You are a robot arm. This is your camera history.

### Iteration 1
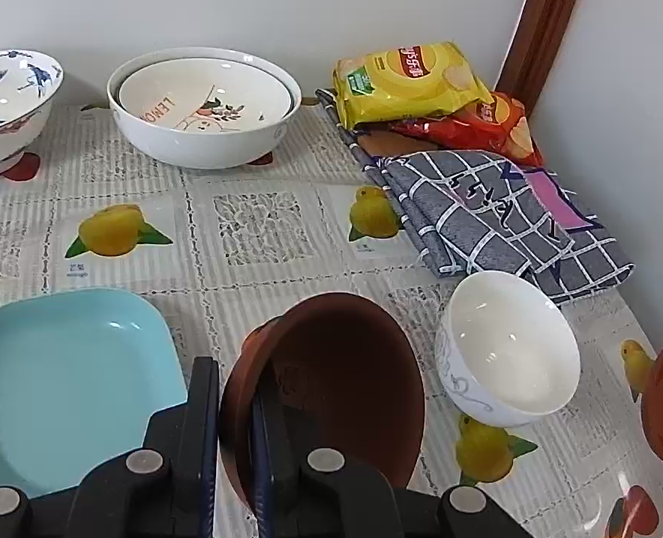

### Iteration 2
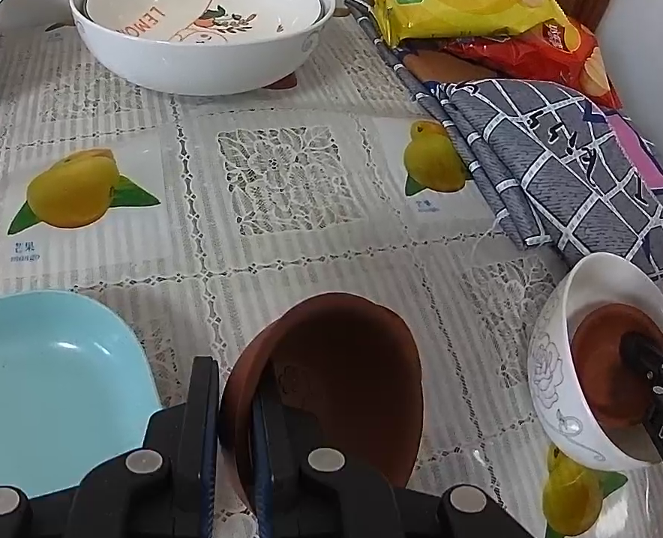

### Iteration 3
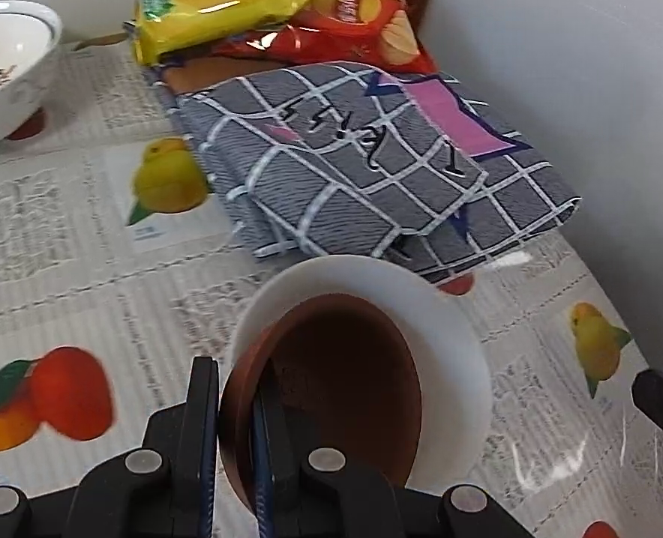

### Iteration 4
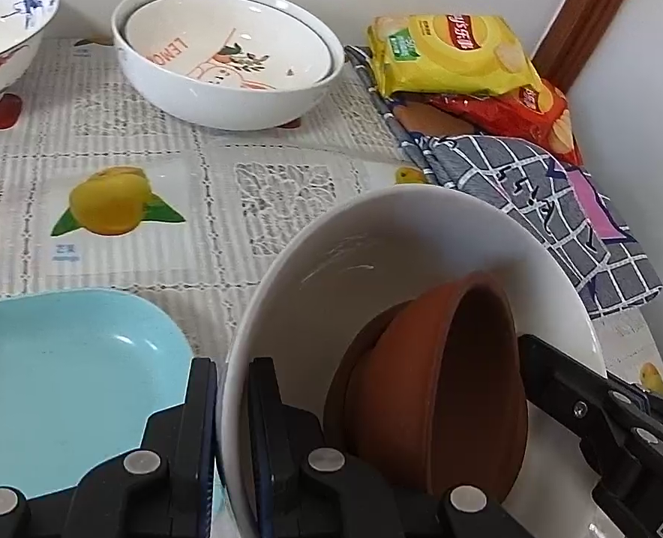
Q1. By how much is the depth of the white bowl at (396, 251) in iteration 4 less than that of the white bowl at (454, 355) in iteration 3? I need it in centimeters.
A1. 8.2

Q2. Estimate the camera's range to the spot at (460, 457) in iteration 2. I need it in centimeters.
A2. 21.7

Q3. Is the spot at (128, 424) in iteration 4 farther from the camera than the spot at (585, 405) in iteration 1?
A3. nope

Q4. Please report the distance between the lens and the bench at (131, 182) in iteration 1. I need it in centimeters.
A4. 39.7

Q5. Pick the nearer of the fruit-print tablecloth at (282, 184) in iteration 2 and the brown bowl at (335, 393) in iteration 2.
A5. brown bowl

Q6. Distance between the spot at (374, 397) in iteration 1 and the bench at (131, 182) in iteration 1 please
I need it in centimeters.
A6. 34.6

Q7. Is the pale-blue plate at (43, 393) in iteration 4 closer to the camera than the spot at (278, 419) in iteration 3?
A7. nope

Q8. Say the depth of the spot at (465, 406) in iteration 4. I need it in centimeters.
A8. 13.1

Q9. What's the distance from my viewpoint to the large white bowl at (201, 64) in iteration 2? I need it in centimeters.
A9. 24.7

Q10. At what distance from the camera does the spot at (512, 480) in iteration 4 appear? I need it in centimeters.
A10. 12.8

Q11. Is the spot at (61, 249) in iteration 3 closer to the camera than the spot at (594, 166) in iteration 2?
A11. yep

